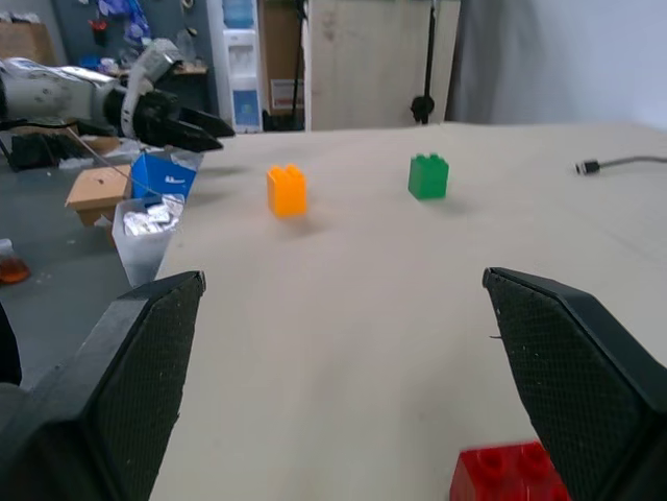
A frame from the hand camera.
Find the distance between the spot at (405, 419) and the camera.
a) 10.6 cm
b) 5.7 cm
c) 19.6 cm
c) 19.6 cm
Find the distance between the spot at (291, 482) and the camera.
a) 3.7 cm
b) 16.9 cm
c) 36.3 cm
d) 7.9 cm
b) 16.9 cm
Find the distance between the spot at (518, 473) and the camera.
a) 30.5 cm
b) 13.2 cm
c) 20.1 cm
b) 13.2 cm
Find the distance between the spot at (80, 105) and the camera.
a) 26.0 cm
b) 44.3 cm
b) 44.3 cm
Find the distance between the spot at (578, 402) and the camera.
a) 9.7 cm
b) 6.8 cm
b) 6.8 cm
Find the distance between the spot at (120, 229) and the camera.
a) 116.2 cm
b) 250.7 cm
a) 116.2 cm
